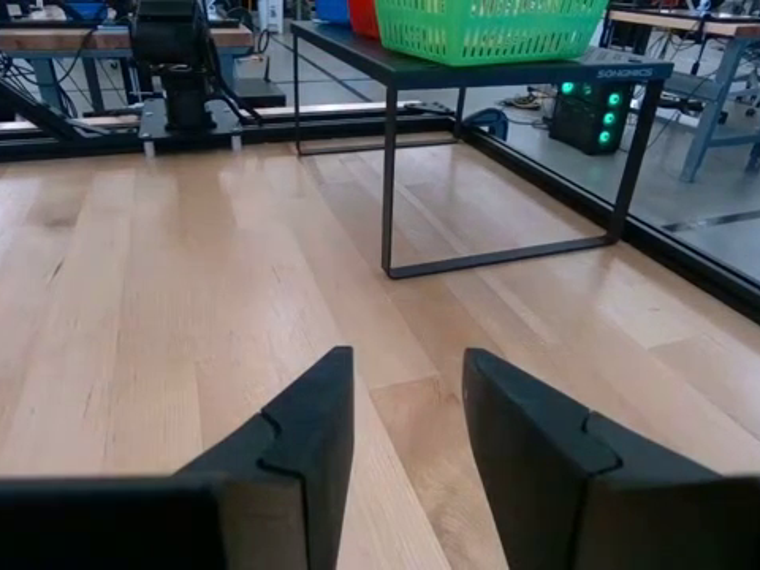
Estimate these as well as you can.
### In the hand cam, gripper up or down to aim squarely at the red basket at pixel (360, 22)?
up

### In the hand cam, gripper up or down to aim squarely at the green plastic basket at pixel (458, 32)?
up

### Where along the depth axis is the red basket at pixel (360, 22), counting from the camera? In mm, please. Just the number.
470

